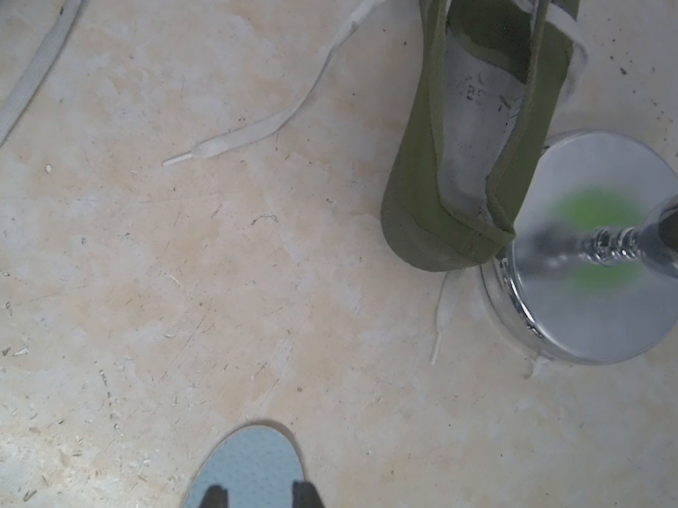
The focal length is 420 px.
Input: what depth is point column 492, row 481 at
(in meters)
Output: 0.306
Input: How far is point column 607, row 352 from where the picture was taken? (in meters)
Output: 0.303
Input: which one closer to camera, point column 344, row 259 or point column 582, row 378?
Output: point column 344, row 259
Input: Estimate the distance between the camera and point column 200, row 240. (in meters)
Output: 0.250
Input: What's the depth to point column 329, row 257? (in meters)
Output: 0.275
Input: What's the as-the-crow-flies distance from point column 344, row 259 to point column 200, row 240? (in meters)
Output: 0.093
Input: Along the viewing direction, how far away is point column 33, row 233? (in meters)
Output: 0.220
